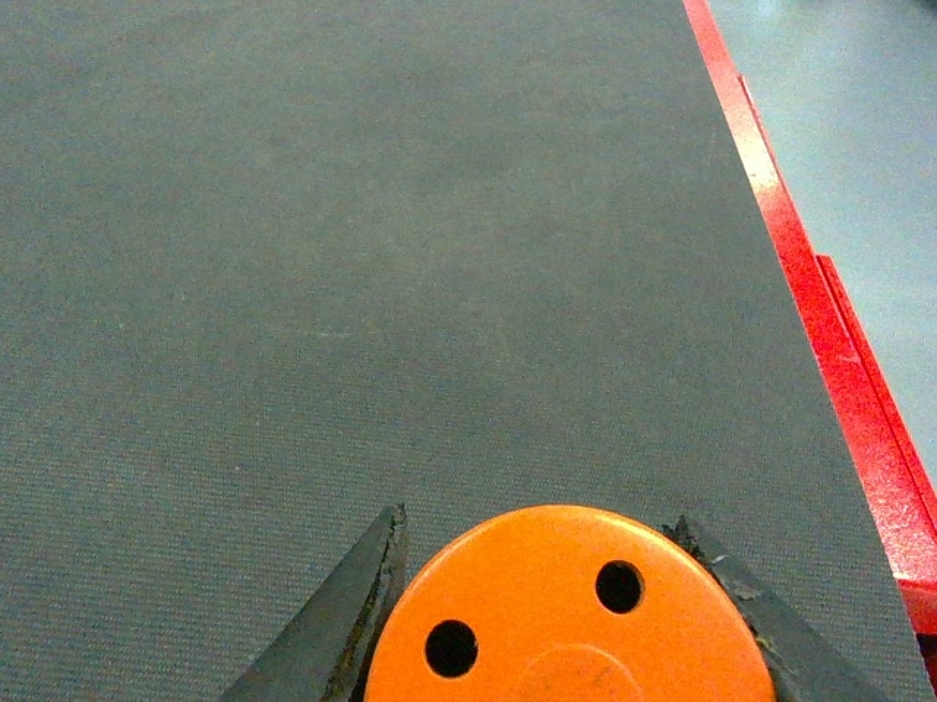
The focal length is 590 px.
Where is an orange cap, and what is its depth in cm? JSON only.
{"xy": [554, 603], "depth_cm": 6.8}
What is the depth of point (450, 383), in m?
0.301
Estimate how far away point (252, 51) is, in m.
0.546
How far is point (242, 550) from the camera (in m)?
0.241
